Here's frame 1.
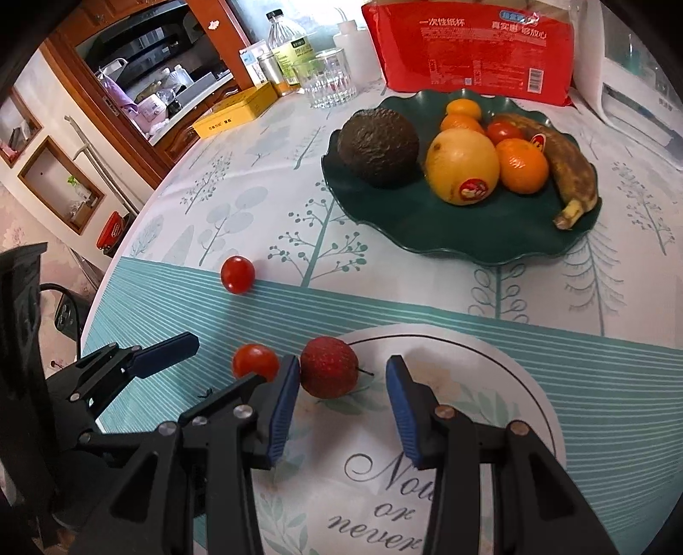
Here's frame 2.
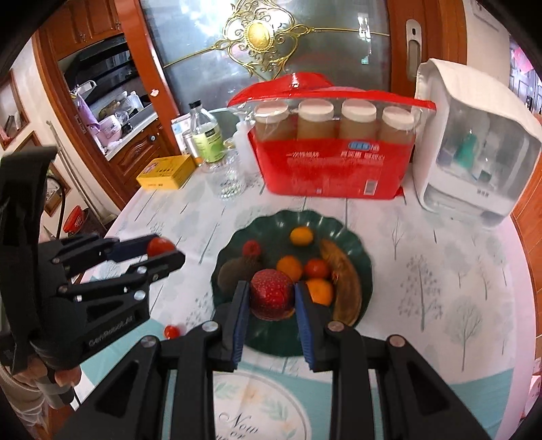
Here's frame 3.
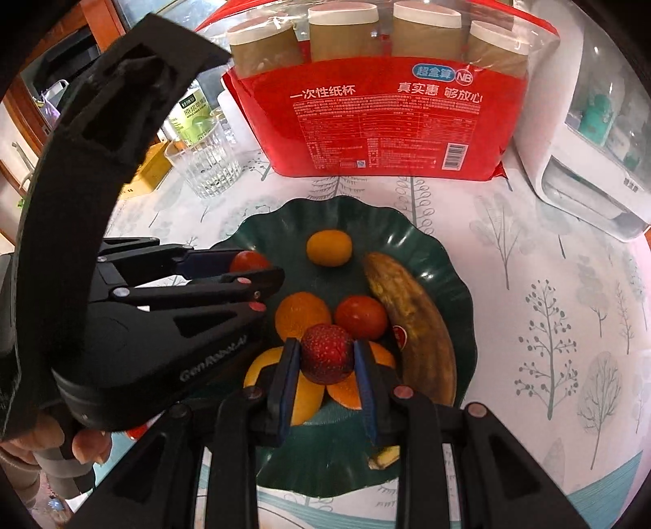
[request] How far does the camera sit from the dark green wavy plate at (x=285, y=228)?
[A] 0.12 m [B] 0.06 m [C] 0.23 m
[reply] [C]
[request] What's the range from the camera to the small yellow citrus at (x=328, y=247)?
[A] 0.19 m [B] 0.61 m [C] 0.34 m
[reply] [A]
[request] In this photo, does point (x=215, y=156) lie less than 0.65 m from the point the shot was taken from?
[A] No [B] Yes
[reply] [B]
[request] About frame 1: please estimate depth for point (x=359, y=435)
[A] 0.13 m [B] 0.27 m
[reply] [A]
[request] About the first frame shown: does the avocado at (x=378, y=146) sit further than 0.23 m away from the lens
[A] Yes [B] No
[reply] [B]
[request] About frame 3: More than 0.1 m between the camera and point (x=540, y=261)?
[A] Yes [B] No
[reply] [A]
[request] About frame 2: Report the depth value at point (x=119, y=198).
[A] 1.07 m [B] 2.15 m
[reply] [A]
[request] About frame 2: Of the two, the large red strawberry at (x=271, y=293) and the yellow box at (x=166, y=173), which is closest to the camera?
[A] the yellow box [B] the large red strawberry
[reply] [B]
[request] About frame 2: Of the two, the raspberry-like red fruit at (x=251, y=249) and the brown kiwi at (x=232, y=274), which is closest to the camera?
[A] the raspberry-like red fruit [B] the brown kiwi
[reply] [B]
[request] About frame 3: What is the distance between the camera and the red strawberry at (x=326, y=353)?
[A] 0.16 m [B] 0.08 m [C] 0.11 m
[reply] [C]
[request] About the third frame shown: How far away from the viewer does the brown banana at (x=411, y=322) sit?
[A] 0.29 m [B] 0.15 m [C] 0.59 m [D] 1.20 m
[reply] [B]
